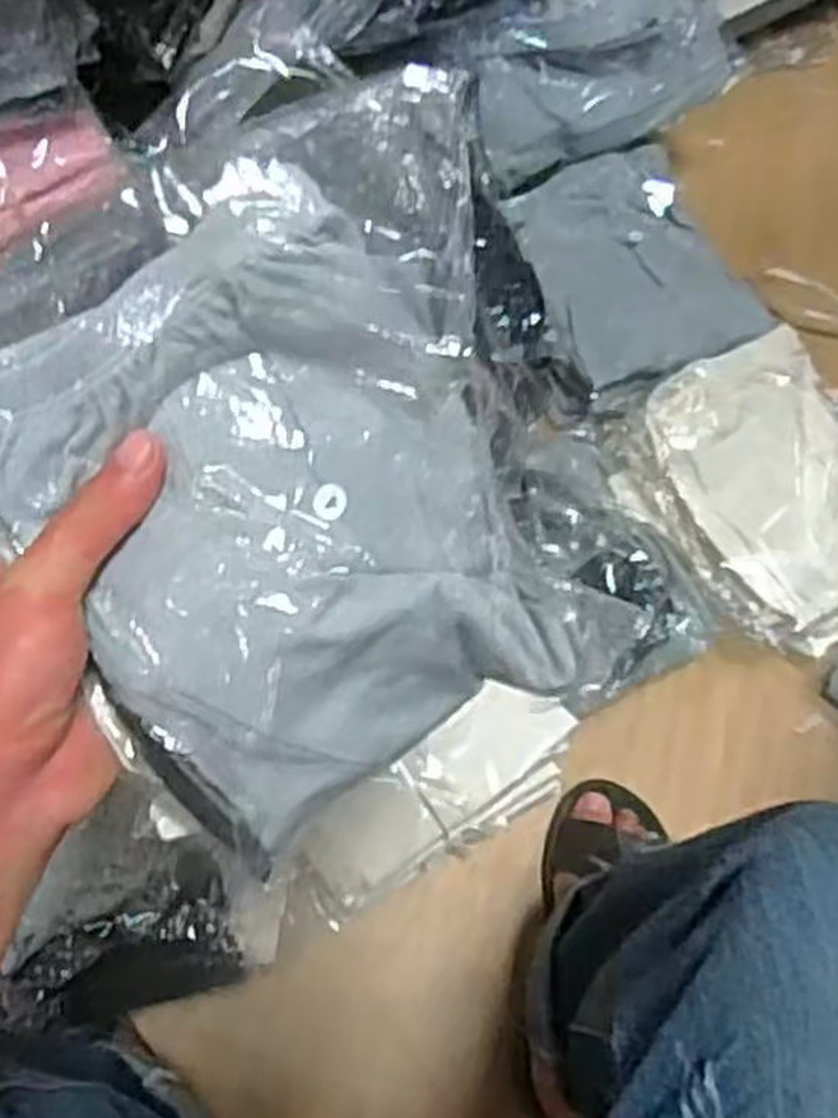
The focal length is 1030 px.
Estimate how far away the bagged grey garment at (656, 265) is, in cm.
96.7
